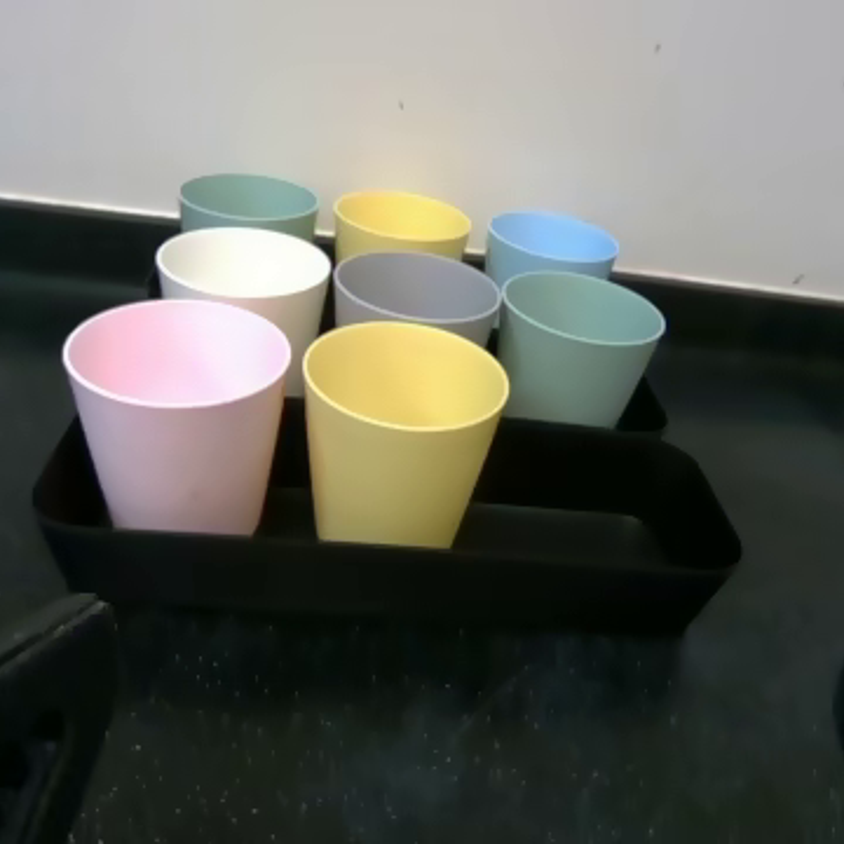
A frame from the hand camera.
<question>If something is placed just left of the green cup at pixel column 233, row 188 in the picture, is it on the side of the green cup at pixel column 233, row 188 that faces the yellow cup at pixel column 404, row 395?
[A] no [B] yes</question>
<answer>A</answer>
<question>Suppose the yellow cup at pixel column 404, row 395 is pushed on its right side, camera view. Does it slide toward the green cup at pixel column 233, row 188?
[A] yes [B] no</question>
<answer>A</answer>
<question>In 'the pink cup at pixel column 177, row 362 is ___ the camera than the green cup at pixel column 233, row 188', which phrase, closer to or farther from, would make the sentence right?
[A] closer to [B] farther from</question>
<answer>A</answer>
